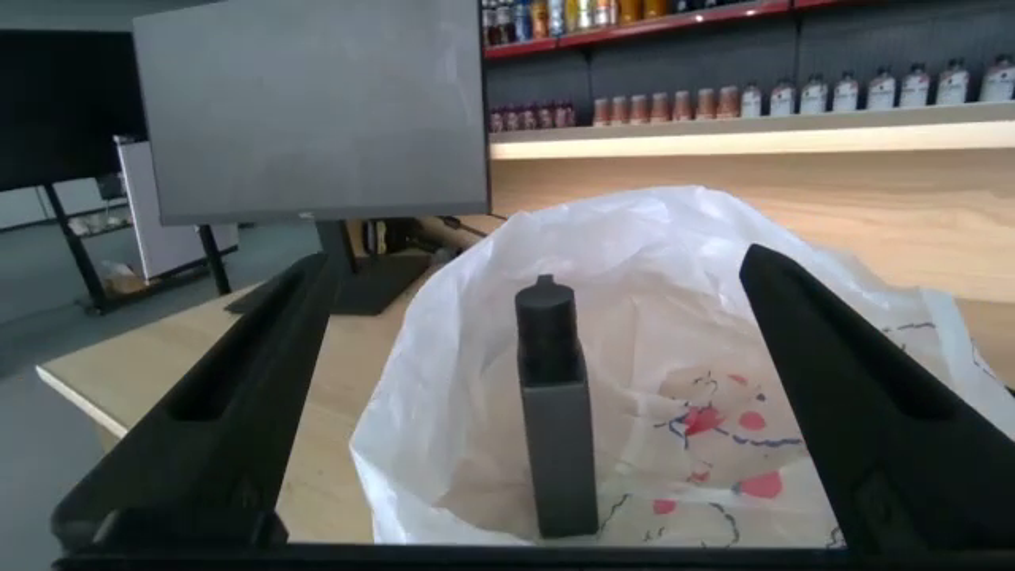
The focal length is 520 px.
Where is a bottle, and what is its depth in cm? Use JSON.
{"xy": [554, 414], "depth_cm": 25.8}
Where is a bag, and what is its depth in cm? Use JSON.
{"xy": [730, 302], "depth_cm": 34.0}
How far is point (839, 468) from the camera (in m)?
0.085
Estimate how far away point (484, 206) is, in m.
0.600
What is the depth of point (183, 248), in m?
1.007
